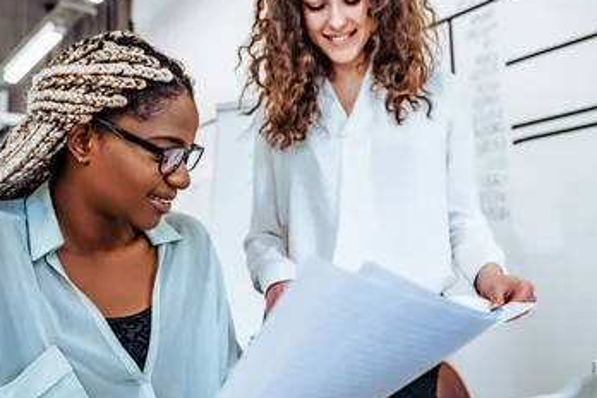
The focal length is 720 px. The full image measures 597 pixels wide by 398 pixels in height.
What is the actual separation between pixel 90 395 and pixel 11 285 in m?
0.19

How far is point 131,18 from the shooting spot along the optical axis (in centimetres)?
574

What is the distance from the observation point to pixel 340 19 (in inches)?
66.7

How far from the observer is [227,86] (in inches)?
173

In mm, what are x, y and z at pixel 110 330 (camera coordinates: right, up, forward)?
(-275, -192, 1027)

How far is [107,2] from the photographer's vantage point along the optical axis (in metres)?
5.74

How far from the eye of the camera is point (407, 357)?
1.95ft

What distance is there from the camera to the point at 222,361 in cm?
124

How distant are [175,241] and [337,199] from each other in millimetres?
521

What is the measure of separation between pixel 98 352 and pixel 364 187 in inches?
32.4

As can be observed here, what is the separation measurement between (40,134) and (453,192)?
37.6 inches

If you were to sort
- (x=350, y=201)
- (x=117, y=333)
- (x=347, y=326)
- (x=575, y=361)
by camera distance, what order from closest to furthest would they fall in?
(x=347, y=326) → (x=117, y=333) → (x=350, y=201) → (x=575, y=361)

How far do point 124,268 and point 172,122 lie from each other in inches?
9.7

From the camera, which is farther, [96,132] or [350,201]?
[350,201]

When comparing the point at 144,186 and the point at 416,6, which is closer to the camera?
the point at 144,186

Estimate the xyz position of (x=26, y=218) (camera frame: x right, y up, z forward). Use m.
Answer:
(-0.41, -0.03, 1.06)

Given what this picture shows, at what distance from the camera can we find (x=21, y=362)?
97cm

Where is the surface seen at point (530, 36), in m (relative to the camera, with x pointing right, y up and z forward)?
(0.82, 0.57, 2.61)

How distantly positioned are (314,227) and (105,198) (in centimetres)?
66

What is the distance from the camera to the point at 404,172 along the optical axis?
1.66 meters

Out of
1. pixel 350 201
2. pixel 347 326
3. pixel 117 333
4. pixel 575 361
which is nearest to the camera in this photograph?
pixel 347 326

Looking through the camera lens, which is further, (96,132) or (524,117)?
(524,117)

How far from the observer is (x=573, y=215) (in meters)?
2.42
